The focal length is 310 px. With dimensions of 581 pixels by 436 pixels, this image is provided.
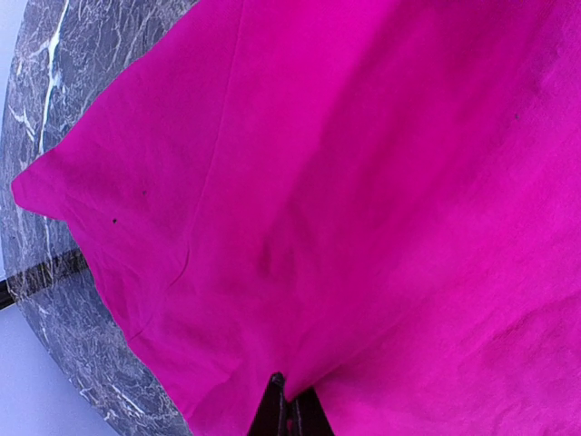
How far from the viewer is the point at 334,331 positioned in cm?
9.5

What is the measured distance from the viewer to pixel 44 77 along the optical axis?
148 mm

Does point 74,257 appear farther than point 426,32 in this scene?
Yes

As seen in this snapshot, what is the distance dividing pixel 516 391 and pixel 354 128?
0.111 metres

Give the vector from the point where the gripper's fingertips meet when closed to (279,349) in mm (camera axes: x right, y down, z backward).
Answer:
(-4, -3, -23)

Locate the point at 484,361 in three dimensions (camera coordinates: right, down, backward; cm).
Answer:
(6.9, 4.9, -8.4)

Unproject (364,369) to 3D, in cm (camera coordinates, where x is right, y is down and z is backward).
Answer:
(2.8, 5.1, -9.4)

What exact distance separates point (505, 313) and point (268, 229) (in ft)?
0.277

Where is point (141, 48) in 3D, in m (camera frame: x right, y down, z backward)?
(-0.061, -0.074, -0.111)

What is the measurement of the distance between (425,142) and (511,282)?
2.03 inches

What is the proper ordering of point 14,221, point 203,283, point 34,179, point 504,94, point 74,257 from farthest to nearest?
1. point 14,221
2. point 74,257
3. point 34,179
4. point 203,283
5. point 504,94

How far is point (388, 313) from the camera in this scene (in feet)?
0.291

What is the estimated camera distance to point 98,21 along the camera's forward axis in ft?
0.387

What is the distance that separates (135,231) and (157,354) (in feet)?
0.232

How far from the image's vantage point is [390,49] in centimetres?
7.3

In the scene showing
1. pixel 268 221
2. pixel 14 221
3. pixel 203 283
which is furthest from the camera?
pixel 14 221

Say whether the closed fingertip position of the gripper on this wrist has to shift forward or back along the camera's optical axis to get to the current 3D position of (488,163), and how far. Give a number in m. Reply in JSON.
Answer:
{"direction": "back", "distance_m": 0.023}

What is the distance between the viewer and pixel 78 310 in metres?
0.199

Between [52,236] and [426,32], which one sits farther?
[52,236]

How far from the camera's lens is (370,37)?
0.073 meters

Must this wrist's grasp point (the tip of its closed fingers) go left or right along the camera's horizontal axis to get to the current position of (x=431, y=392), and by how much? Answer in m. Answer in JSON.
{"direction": "right", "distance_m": 0.052}

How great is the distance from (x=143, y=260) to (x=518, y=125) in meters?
0.158

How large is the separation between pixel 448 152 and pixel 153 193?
0.110m

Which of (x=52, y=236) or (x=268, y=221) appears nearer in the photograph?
(x=268, y=221)

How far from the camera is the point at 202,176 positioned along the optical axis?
0.108m

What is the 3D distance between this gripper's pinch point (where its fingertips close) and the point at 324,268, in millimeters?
40

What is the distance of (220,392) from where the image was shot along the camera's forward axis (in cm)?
13.8
